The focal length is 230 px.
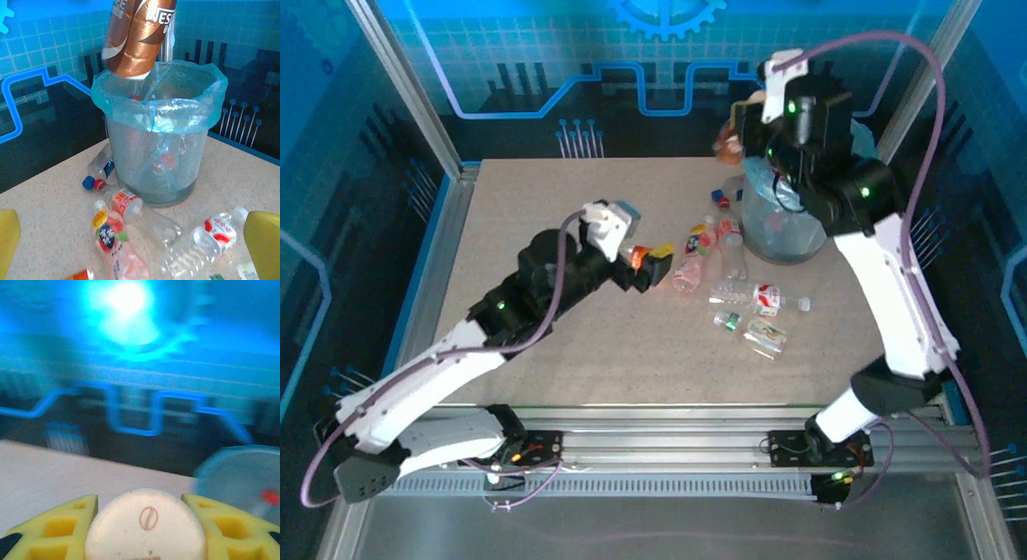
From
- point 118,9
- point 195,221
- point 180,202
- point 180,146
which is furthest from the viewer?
point 180,202

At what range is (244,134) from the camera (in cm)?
76.1

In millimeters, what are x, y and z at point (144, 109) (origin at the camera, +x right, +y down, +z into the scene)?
(7, -50, 375)

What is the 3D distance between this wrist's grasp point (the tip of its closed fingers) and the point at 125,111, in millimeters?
314

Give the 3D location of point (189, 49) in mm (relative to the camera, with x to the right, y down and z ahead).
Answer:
(165, -304, 773)

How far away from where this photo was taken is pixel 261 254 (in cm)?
8.4

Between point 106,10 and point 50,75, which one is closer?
point 50,75

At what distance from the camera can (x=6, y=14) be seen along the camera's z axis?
461 millimetres

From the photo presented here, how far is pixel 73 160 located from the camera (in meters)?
0.713

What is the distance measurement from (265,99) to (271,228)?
0.686 meters

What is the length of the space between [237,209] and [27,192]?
52.6 cm

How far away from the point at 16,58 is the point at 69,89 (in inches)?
6.36

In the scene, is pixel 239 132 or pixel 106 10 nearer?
pixel 106 10

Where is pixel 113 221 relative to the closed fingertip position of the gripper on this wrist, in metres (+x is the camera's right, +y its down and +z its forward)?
(-0.048, 0.129, 0.359)

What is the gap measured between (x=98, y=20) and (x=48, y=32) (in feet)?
0.493

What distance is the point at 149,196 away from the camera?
53.1cm

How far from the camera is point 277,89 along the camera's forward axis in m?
0.637

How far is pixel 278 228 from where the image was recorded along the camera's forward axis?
76mm

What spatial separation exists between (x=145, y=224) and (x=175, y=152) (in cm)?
16.4

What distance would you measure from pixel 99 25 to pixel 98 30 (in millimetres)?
14

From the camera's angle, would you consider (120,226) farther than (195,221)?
No

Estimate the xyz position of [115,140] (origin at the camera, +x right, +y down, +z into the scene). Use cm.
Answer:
(-5.3, 0.2, 48.8)

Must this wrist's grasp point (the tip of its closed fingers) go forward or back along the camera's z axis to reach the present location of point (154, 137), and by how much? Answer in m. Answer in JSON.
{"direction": "forward", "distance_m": 0.331}

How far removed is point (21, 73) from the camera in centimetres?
52.6

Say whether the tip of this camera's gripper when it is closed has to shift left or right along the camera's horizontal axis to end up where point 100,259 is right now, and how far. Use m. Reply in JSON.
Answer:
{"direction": "left", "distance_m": 0.075}

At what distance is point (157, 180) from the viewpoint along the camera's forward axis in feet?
1.638

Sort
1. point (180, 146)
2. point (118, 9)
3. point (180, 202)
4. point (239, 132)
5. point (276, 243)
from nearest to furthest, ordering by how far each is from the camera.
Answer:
point (276, 243) → point (118, 9) → point (180, 146) → point (180, 202) → point (239, 132)
